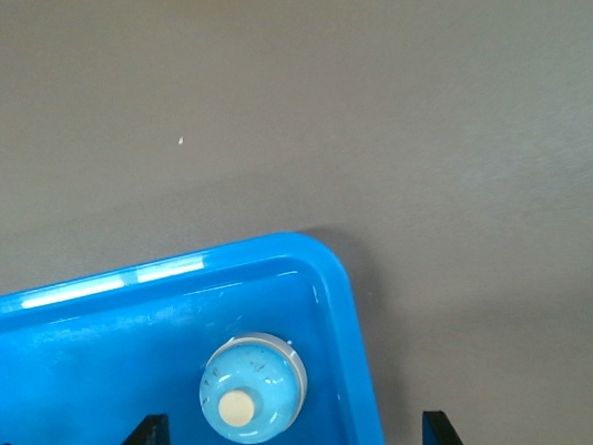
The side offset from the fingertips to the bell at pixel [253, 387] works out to 1.1 in to the left.
